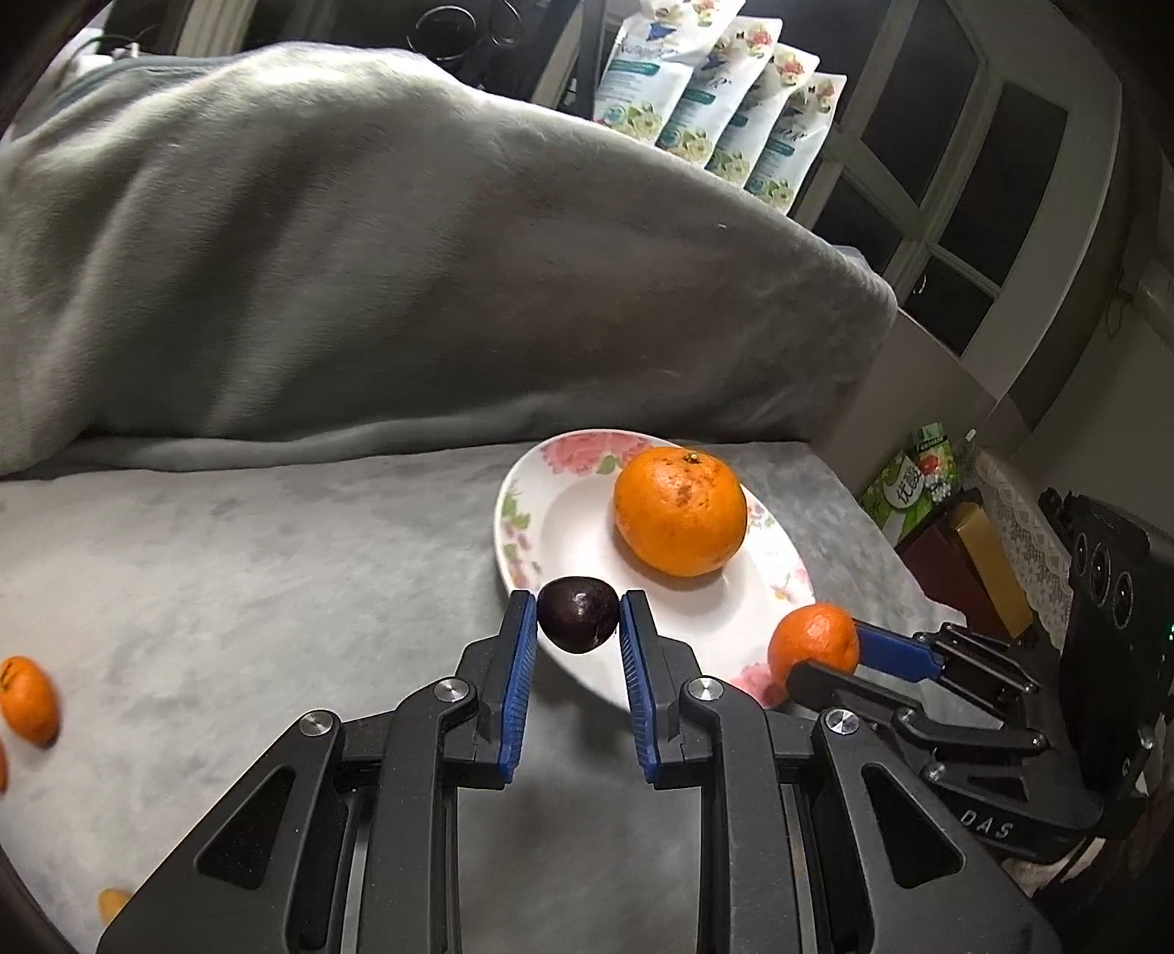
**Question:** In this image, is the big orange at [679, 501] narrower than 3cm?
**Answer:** Nope

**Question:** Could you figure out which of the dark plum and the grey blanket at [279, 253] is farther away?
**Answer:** The grey blanket is the farther one.

